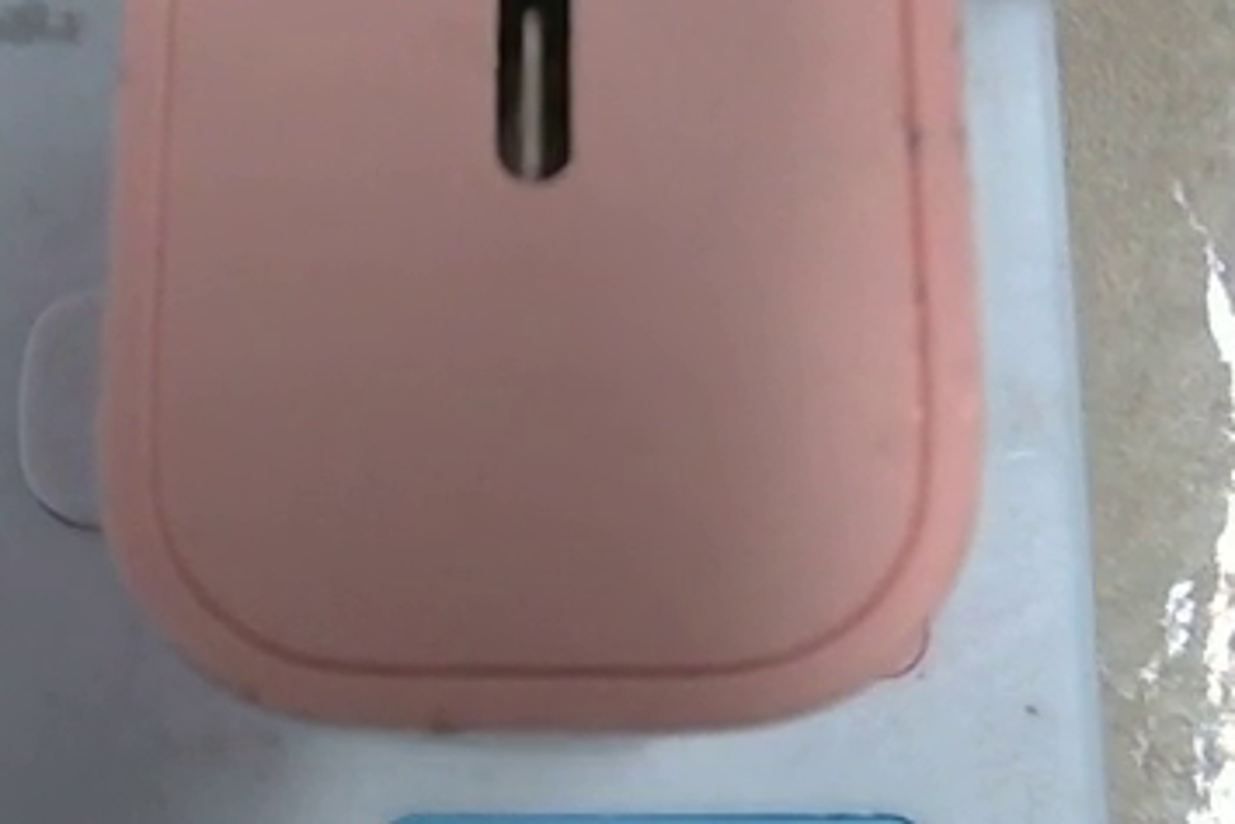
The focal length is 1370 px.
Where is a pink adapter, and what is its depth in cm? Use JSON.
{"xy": [544, 363], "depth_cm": 5.7}
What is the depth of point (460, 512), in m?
0.056
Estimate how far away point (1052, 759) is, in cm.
8.4
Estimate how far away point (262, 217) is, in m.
0.058
